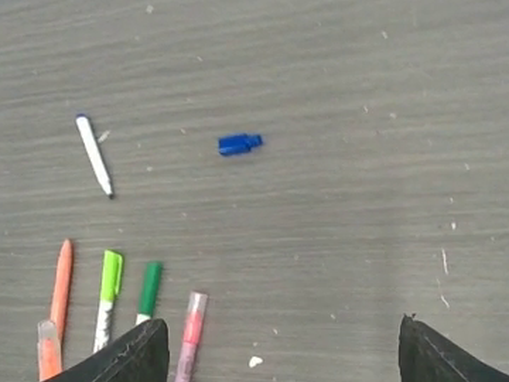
Prompt: The light green pen at (113, 262) to the right of fingertips? Return JSON.
Response: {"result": false}

Prompt: Ignoring horizontal offset, is the white pen at (85, 128) down or up from the light green pen at (113, 262) in the frame? Return JSON.
Response: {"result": "up"}

Prompt: right or left: gripper position relative to the white pen at (85, 128) in the photo? Return JSON.
Response: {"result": "right"}

